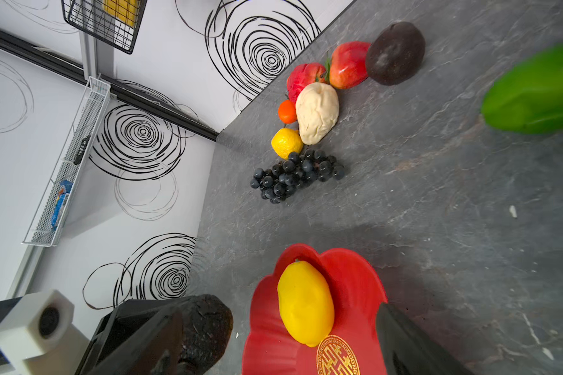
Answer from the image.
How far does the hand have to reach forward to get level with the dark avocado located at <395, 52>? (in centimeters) 21.7 cm
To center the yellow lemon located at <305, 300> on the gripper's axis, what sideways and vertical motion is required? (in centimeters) Right by 2.7 cm, then down by 11.1 cm
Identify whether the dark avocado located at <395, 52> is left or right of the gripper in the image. Right
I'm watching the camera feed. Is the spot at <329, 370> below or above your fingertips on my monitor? Below
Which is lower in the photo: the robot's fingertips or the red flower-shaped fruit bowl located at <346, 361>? The red flower-shaped fruit bowl located at <346, 361>
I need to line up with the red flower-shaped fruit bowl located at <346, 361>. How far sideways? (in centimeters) Right by 7.4 cm
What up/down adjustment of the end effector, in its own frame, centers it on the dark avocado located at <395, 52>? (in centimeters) Up by 11.0 cm
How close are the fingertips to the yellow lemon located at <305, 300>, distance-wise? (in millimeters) 149 mm
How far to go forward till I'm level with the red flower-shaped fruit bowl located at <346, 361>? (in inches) 2.9 in
